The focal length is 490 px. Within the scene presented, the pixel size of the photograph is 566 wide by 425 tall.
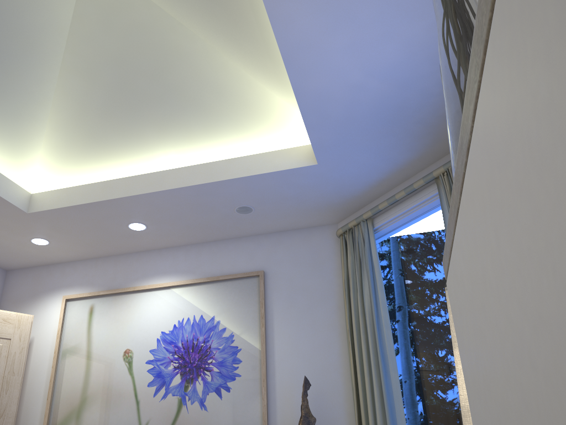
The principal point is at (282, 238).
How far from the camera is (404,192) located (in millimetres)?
2985

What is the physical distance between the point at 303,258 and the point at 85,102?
1789 mm

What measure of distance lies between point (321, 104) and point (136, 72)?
1235 mm

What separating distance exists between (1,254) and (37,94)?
5.04ft

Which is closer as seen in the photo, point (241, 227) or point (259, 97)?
point (259, 97)

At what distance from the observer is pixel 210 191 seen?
3138 millimetres

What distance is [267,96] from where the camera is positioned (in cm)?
294

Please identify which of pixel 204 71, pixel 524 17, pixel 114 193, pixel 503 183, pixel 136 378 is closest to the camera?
pixel 524 17

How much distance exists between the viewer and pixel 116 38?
283cm

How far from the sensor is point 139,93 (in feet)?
9.87

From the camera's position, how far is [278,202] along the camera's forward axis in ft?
10.8

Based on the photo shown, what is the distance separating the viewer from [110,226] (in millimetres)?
3524

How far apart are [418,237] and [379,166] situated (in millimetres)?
504

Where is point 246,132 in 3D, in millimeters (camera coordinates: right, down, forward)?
(-232, -670, 3090)

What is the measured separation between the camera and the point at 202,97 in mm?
2985

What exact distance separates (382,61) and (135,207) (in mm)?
1904

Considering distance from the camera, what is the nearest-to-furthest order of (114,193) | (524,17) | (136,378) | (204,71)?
(524,17), (204,71), (114,193), (136,378)

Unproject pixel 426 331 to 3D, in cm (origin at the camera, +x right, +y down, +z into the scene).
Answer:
(83, 53, 283)

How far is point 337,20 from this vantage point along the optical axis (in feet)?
6.40

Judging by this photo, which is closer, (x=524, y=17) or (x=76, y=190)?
(x=524, y=17)

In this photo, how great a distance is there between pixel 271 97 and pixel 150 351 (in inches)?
78.9

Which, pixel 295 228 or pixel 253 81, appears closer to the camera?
pixel 253 81

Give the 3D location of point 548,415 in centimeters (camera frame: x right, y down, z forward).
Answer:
(13, 9, 24)
